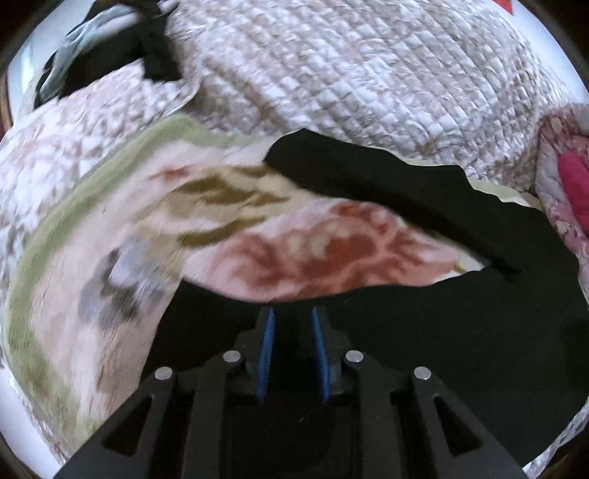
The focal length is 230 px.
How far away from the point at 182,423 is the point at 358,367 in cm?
6.6

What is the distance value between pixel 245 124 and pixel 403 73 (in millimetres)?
326

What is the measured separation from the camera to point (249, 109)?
1.150 ft

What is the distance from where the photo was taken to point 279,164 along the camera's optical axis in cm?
25.4

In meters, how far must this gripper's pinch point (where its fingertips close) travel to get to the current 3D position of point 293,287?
0.05

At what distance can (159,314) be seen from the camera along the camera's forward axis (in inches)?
4.99

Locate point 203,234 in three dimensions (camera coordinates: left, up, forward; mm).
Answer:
(73, 15, 178)

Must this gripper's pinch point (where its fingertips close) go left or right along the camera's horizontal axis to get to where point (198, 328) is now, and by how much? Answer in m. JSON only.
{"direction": "left", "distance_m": 0.057}

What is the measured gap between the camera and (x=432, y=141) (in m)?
0.33

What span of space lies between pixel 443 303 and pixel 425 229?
4.15 inches

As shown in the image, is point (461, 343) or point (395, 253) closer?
point (461, 343)

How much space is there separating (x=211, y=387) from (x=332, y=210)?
21.0cm

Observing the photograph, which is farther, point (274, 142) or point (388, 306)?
point (274, 142)

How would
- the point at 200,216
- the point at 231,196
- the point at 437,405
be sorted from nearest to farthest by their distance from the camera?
the point at 437,405 → the point at 200,216 → the point at 231,196

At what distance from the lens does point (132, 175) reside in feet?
0.73

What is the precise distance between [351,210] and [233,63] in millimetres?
341

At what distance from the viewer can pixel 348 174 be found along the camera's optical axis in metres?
0.25

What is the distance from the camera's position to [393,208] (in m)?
0.23

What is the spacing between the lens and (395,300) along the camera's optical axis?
0.15 metres

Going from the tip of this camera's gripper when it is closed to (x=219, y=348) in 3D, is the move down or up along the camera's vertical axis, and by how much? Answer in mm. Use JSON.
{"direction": "down", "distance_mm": 21}

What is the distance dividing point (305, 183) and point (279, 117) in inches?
7.60

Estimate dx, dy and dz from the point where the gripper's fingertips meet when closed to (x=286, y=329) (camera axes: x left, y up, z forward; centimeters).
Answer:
(0.2, -1.1, 0.1)

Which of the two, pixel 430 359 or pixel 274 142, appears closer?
pixel 430 359

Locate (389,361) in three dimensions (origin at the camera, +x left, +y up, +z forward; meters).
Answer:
(-0.061, -0.067, 0.119)

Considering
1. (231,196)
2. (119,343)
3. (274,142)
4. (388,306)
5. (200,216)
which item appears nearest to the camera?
(119,343)

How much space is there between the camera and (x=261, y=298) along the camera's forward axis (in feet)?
0.56

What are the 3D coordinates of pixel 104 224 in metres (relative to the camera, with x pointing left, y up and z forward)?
(0.197, 0.030, 0.178)
